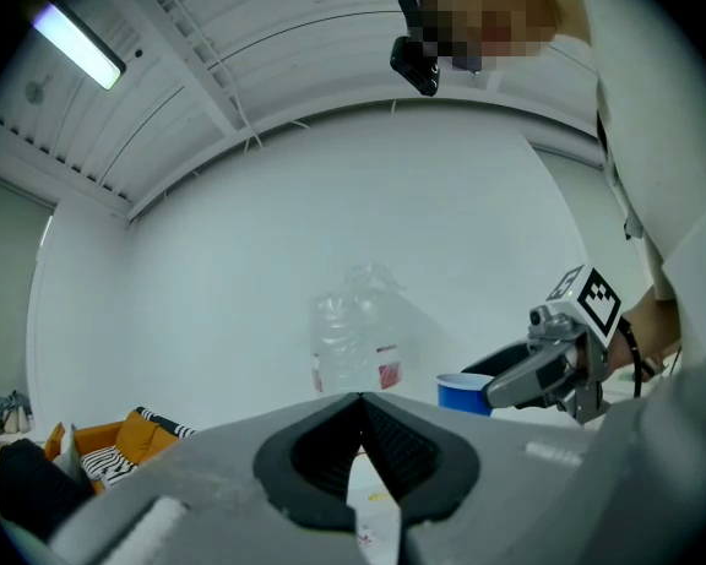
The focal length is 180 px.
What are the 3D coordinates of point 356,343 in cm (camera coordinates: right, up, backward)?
(0.7, -14.0, -40.7)

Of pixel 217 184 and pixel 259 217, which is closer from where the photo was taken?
pixel 259 217

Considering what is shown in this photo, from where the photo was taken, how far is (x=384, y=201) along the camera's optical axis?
863mm

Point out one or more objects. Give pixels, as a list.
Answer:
- cup (460, 395)

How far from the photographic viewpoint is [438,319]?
69.1 centimetres

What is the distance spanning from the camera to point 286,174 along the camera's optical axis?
40.62 inches

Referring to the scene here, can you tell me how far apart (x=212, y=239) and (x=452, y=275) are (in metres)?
1.388

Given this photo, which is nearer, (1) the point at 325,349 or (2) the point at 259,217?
(1) the point at 325,349

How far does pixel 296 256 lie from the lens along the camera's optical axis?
870 millimetres

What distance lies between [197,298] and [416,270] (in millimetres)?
1237

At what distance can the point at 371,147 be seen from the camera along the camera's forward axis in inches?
38.13

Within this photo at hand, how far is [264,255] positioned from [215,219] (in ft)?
1.914

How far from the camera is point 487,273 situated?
0.699m

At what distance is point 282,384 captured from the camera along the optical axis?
0.717m

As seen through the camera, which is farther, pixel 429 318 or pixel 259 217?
pixel 259 217

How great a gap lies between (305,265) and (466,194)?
0.868 meters

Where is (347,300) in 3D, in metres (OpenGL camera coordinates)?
(-0.013, -0.043, -0.433)

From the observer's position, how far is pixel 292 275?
849 millimetres
